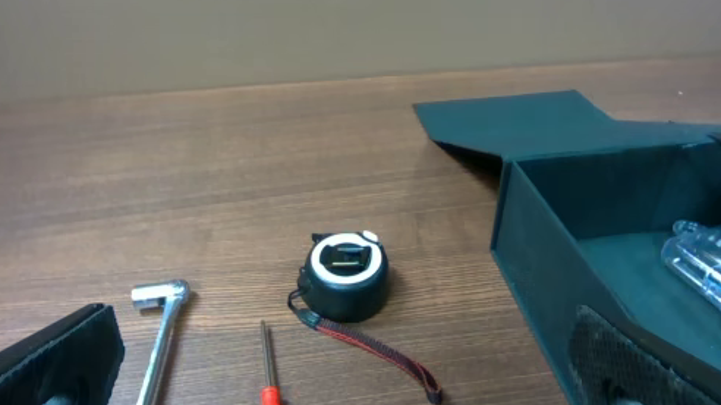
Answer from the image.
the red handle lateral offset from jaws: 4.0 cm left.
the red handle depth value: 24.6 cm.
